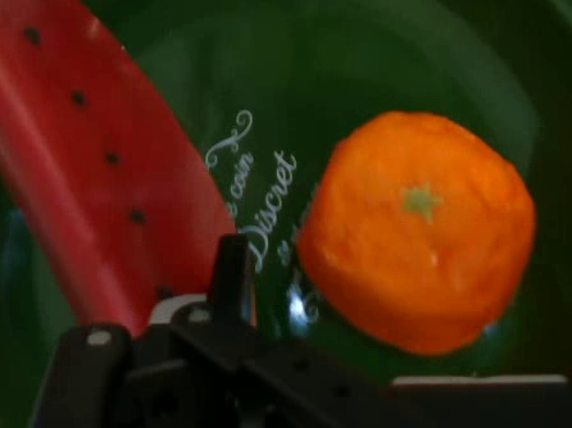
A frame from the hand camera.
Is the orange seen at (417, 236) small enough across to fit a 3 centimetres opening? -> no
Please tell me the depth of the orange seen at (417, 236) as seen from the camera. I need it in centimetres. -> It's 18.8 centimetres away.
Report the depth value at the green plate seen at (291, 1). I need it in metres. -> 0.262 metres from the camera.
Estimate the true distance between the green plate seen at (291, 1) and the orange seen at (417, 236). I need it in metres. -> Around 0.105 metres, point to point.
